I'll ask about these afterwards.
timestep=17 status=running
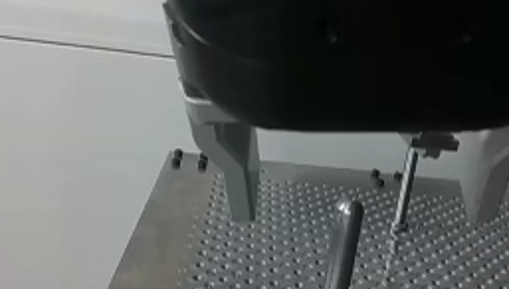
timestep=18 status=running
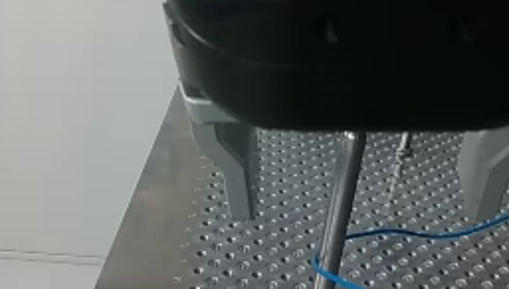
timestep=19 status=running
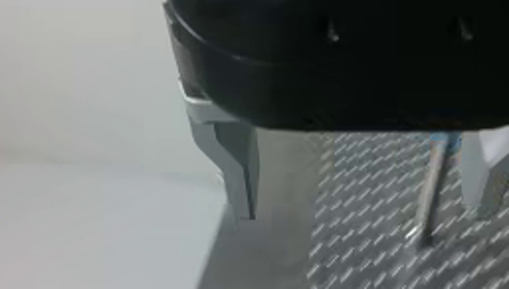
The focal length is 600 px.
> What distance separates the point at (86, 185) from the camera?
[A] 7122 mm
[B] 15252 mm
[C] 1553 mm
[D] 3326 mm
[C] 1553 mm
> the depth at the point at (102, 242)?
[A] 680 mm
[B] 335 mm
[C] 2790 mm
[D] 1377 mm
[D] 1377 mm
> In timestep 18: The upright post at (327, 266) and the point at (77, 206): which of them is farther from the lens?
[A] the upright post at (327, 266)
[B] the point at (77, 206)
[B] the point at (77, 206)
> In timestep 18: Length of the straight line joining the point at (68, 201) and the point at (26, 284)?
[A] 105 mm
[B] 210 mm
[B] 210 mm
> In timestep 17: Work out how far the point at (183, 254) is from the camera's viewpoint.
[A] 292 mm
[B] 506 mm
[B] 506 mm
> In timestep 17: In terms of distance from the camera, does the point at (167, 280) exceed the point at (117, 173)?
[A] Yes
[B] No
[B] No
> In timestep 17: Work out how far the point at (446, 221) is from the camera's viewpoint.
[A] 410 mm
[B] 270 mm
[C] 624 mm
[C] 624 mm
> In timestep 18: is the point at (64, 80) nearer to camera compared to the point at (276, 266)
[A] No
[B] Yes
[A] No
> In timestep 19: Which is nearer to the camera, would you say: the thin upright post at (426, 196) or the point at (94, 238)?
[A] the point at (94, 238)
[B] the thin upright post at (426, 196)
[B] the thin upright post at (426, 196)
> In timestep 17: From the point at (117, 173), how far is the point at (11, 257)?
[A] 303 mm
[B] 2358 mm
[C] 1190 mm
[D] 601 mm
[A] 303 mm
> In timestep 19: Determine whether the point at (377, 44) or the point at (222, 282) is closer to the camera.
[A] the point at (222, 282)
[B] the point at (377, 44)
[B] the point at (377, 44)
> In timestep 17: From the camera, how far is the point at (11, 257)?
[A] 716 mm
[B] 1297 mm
[B] 1297 mm
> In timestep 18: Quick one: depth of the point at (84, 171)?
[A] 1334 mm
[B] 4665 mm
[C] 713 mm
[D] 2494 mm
[A] 1334 mm
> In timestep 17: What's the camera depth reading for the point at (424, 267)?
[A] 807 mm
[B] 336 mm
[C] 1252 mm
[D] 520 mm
[D] 520 mm
